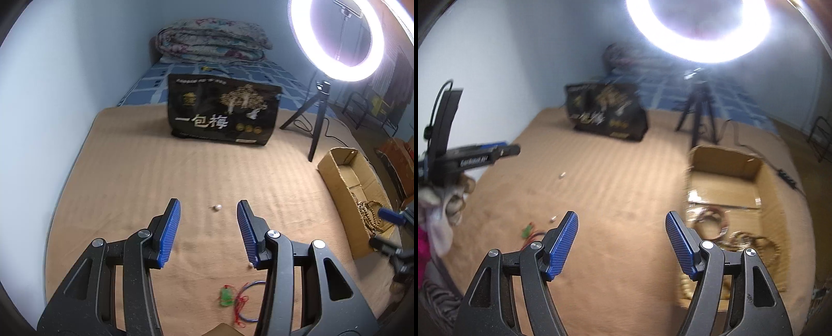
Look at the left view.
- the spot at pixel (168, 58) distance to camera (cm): 82
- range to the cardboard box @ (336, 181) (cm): 25
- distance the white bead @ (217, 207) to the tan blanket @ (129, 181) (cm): 17
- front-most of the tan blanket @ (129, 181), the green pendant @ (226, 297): green pendant
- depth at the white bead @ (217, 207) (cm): 25
